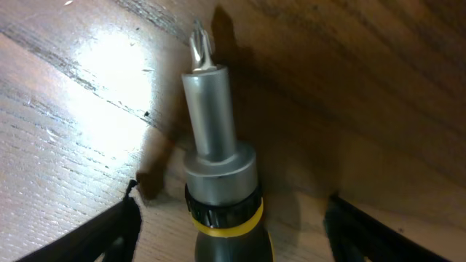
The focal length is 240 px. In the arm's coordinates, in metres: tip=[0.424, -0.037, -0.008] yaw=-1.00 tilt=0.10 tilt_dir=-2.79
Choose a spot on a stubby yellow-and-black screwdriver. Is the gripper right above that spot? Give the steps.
Stubby yellow-and-black screwdriver: pixel (223, 193)
Spot straight below the gripper: (230, 207)
Offset right in the picture ≈ -0.001 m
Offset up in the picture ≈ 0.029 m
Picture right, in the arm's axes = (cos(yaw), sin(yaw)) = (cos(-1.00), sin(-1.00)) = (0.540, -0.841)
Picture up, in the arm's axes = (-sin(yaw), cos(yaw)) = (0.841, 0.540)
Move = offset right × picture right + offset up × picture up = -0.001 × (0.540, -0.841) + 0.029 × (0.841, 0.540) = (0.024, 0.017) m
Goal = tip + move = (0.424, -0.037) + (0.024, 0.017) = (0.448, -0.020) m
Distance to move = √(0.024² + 0.017²) = 0.029 m
Lined up (within 0.02 m)? 0.029 ≥ 0.02, so no
